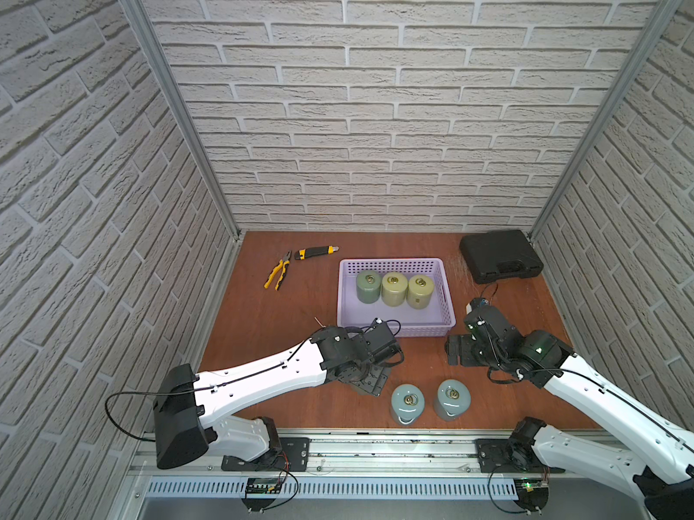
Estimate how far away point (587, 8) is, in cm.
71.8
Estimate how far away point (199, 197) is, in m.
1.018
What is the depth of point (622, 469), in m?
0.495
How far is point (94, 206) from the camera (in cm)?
61.7
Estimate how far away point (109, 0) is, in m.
0.657
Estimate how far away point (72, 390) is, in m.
0.585
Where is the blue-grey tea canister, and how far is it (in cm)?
(408, 401), 74.6 cm
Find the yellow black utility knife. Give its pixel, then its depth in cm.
(302, 254), 113.8 cm
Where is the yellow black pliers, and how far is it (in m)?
(285, 262), 1.117 m
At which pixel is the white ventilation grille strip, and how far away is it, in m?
(230, 487), 0.715 m
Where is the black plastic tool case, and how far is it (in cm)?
(489, 257), 107.3 cm
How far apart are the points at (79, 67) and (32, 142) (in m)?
0.191
